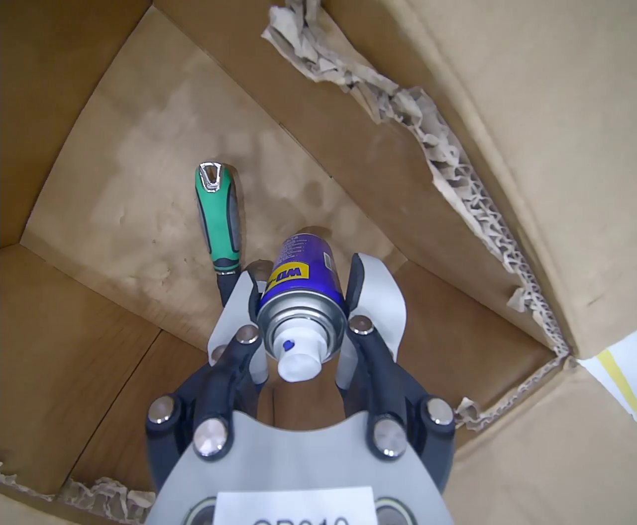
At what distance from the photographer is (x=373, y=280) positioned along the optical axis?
0.096 metres

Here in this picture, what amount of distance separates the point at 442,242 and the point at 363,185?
6.0 cm

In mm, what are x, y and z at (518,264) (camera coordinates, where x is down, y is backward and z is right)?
(1, -86, 79)

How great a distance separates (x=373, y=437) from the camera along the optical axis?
58 millimetres

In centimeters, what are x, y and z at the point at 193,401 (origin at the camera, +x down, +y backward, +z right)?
(4.1, -7.2, -3.4)

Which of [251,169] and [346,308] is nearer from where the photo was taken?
[346,308]

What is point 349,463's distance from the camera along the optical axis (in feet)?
0.183

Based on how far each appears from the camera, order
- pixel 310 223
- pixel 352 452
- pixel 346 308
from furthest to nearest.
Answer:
pixel 310 223, pixel 346 308, pixel 352 452

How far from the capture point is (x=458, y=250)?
0.116 metres

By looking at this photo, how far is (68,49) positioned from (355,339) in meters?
0.211

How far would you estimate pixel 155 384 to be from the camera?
0.192 m

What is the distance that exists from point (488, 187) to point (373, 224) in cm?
15.6

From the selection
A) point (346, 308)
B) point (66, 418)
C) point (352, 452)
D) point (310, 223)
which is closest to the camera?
point (352, 452)

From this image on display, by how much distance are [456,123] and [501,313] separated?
13.3 centimetres

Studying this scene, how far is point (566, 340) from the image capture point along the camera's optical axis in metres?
0.105

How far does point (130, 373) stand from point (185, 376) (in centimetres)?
4.6

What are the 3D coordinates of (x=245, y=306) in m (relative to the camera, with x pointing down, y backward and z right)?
(0.019, -0.105, -0.028)

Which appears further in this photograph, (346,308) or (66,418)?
(66,418)

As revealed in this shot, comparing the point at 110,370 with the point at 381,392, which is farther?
the point at 110,370

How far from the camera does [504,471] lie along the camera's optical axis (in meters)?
0.122

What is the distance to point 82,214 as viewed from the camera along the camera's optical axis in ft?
0.617

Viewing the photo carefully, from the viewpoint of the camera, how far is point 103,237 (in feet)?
0.649

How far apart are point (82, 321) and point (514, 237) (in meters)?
0.278
